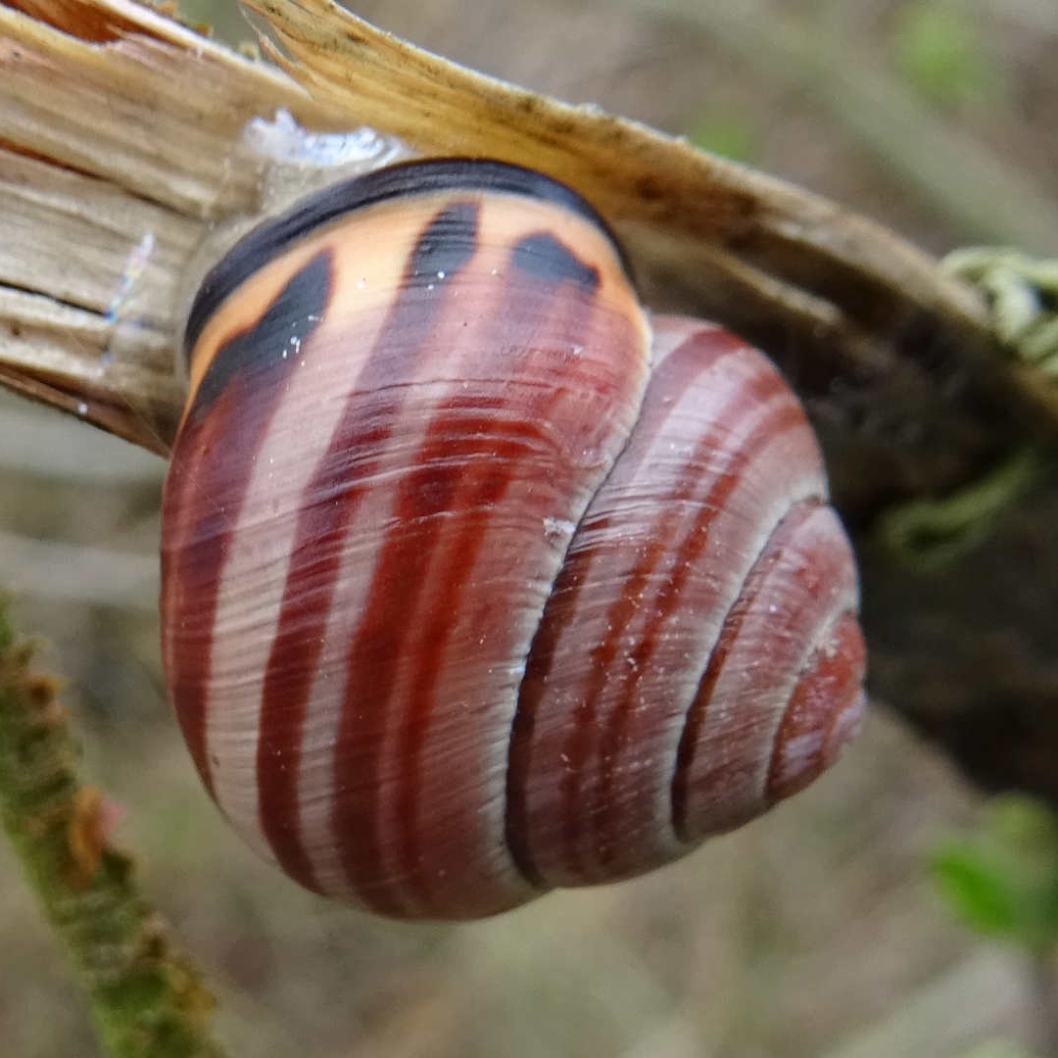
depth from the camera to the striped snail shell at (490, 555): 0.035 metres
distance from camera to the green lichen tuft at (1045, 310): 0.046 metres
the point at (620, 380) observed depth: 0.036 metres
